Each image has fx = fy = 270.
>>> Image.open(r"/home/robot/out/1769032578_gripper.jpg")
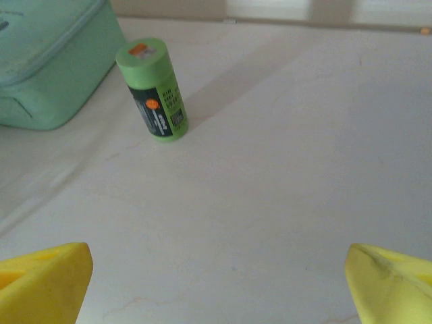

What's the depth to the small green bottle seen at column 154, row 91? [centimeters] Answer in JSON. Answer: {"value_cm": 26.0}
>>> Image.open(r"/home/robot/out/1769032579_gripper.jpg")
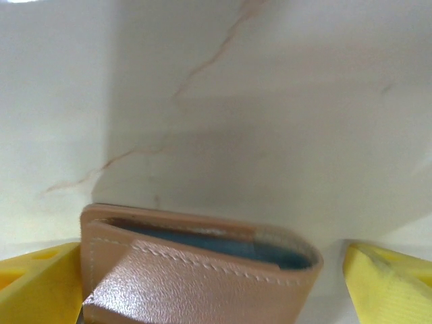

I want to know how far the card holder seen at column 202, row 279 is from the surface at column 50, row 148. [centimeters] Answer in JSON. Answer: {"value_cm": 6.0}
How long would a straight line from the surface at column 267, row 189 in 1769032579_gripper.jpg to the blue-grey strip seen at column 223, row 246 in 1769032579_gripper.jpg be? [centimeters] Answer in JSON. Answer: {"value_cm": 2.4}
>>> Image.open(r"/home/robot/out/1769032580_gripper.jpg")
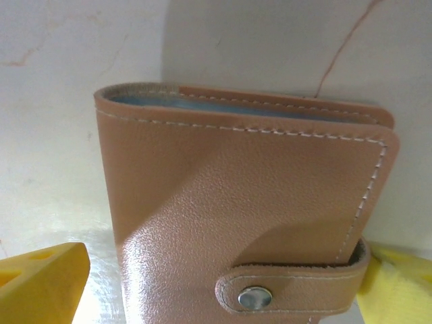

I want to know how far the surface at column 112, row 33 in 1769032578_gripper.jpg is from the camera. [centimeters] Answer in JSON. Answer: {"value_cm": 41.1}
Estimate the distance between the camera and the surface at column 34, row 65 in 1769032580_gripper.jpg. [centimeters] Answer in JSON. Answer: {"value_cm": 8.0}
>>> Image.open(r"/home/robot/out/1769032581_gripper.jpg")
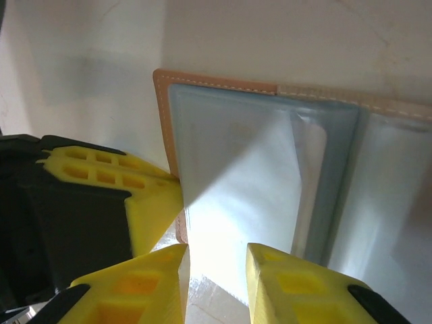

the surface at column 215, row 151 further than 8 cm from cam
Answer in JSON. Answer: {"value": true}
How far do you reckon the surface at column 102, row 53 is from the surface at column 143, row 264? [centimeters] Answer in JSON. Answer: {"value_cm": 12.1}
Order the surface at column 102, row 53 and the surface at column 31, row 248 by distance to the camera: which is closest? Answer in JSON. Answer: {"value": "surface at column 31, row 248"}
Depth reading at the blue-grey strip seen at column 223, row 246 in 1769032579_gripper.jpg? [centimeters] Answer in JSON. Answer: {"value_cm": 8.7}
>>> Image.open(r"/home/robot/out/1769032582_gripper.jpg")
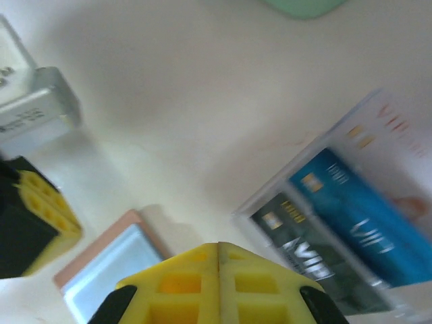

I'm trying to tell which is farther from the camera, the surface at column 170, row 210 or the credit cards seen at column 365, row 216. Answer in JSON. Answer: {"value": "surface at column 170, row 210"}
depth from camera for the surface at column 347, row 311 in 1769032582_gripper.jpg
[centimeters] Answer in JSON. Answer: {"value_cm": 16.3}
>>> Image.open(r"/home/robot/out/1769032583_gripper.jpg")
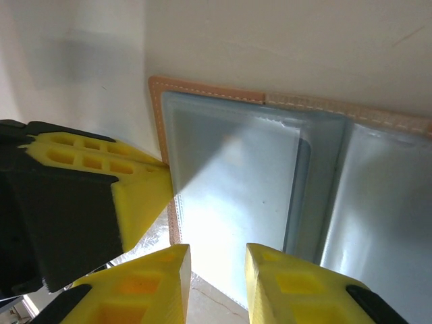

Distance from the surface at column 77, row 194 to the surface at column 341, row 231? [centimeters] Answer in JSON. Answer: {"value_cm": 9.1}
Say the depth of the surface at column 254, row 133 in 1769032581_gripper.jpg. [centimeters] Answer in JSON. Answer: {"value_cm": 8.4}
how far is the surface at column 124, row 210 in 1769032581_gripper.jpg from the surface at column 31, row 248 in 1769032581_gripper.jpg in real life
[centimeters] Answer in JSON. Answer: {"value_cm": 3.9}
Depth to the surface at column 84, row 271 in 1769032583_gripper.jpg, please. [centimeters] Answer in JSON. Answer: {"value_cm": 11.0}
